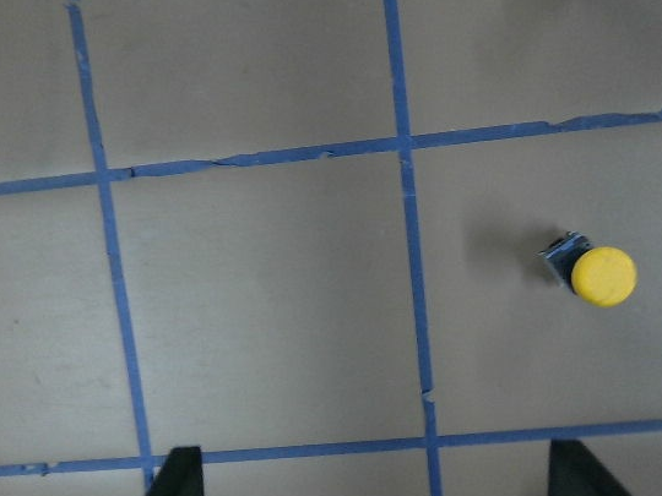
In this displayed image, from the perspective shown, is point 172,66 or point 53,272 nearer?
point 172,66

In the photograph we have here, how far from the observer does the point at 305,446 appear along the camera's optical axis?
0.47 meters

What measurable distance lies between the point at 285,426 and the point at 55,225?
0.818 ft

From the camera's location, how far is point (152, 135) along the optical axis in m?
0.45

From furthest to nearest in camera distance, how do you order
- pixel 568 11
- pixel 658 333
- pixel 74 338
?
pixel 74 338, pixel 658 333, pixel 568 11

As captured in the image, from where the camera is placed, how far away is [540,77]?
42.0 centimetres

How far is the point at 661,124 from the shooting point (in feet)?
1.38

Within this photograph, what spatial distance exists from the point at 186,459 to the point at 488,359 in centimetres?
35.8

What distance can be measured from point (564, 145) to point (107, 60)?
0.35 meters

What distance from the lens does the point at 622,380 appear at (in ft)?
1.47

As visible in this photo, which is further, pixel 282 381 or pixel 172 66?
pixel 282 381

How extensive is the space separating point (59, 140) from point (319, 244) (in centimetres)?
22.2

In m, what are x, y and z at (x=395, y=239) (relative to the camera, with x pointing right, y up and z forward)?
(0.050, 0.007, 0.444)

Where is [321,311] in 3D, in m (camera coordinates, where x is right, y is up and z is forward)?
(-0.007, -0.051, 0.457)

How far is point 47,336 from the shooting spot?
0.47 metres

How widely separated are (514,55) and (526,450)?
1.017ft

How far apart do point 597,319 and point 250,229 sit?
280 millimetres

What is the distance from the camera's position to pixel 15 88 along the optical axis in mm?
447

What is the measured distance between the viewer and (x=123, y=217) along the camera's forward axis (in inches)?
17.95

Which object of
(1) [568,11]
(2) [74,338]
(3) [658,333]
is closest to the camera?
(1) [568,11]

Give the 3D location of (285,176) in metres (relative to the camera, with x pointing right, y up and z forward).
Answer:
(-0.036, 0.055, 0.443)

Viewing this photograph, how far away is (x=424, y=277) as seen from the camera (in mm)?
447

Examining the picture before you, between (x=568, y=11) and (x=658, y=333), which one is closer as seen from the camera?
(x=568, y=11)
